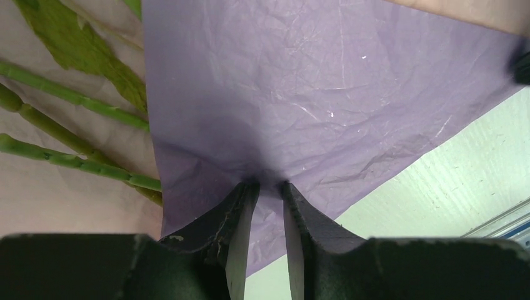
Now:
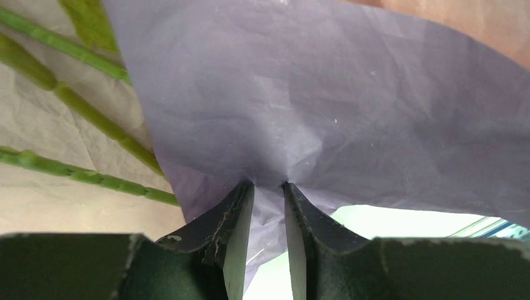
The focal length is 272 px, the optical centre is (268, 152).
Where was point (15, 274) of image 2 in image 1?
on the gripper
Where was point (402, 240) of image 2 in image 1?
on the gripper
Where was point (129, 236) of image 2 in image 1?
on the gripper
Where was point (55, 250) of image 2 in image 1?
on the gripper
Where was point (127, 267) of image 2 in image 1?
on the gripper
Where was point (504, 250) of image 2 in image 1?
on the gripper
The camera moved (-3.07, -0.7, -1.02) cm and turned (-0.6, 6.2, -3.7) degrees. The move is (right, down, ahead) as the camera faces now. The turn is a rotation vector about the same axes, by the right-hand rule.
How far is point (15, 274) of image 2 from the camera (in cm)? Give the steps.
Match in image 1: it moves with the camera, so can't triangulate
Depth by eye: about 3.1 cm
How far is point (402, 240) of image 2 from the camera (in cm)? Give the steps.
Match in image 1: it moves with the camera, so can't triangulate
Depth by eye: about 3.4 cm
